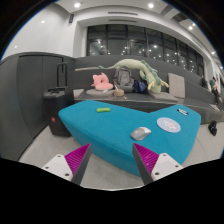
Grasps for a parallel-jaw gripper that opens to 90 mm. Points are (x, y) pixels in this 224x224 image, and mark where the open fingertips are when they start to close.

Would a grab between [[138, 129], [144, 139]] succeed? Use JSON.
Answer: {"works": true}

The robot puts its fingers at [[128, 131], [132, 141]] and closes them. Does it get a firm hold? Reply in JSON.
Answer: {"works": false, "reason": "slips"}

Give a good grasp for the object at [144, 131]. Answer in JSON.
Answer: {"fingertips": [[130, 132], [142, 140]]}

